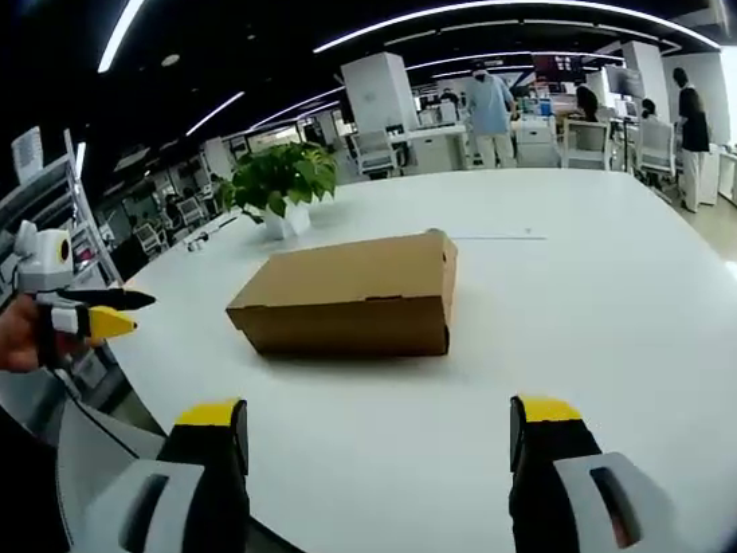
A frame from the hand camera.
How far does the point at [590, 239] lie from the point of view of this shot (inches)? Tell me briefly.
16.6 inches, roughly.
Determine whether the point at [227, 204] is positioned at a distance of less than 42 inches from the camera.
yes
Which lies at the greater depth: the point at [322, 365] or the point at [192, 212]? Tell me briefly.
The point at [192, 212].
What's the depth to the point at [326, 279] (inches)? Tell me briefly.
The point at [326, 279] sits about 14.0 inches away.
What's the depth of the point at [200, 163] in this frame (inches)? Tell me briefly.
Maybe 218.1 inches.
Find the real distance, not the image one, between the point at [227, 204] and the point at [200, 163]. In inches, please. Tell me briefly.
Just about 256.5 inches.
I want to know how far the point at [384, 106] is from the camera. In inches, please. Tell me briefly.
Approximately 190.0 inches.
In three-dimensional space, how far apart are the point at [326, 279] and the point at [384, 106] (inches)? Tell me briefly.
About 219.9 inches.
